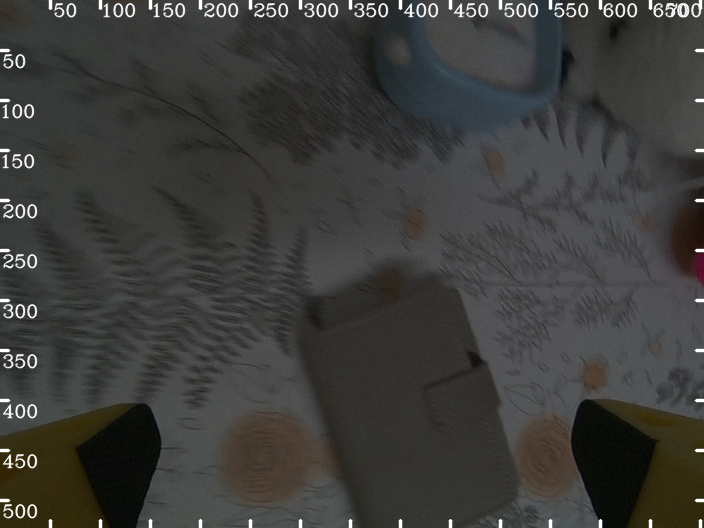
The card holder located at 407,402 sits 192 mm from the camera.
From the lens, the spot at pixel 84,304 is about 178 mm away.
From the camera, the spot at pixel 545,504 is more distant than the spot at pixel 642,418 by 144 mm.
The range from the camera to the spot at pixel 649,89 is 205 mm.
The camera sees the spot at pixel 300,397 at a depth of 197 mm.
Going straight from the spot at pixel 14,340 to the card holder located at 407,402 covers 165 mm.
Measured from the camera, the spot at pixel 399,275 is 217 mm away.
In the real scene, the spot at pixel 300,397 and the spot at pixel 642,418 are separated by 146 mm, point to point.
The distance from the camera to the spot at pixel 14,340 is 170 mm.
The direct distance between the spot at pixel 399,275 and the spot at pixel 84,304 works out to 142 mm.
